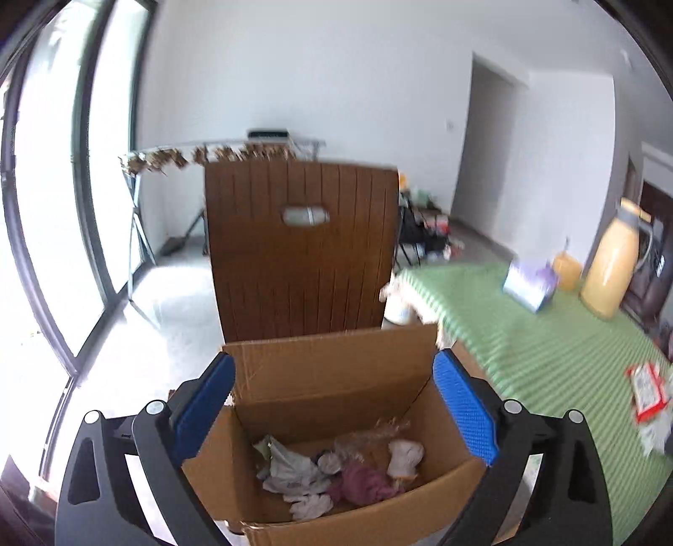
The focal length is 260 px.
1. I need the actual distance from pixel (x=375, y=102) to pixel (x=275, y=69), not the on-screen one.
~0.92 m
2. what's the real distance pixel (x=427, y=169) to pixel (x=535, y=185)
~1.52 m
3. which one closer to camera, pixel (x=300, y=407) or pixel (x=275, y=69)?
pixel (x=300, y=407)
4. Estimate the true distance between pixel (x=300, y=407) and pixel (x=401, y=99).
~2.53 m
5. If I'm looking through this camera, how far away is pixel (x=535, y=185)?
~2.28 m
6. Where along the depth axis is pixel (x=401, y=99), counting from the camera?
~1.90 m
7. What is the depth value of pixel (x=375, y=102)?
~1.88 m
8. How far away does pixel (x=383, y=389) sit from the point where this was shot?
~0.34 m
